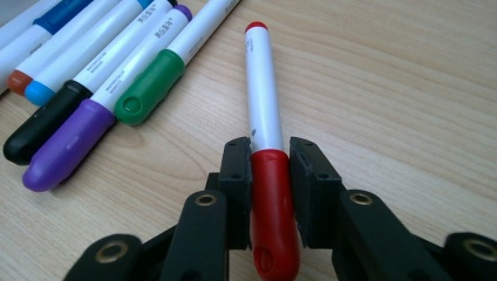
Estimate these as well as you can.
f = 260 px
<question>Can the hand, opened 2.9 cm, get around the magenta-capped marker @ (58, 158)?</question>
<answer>yes</answer>
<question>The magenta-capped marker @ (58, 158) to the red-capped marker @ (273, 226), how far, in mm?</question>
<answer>Somewhere around 103 mm.</answer>
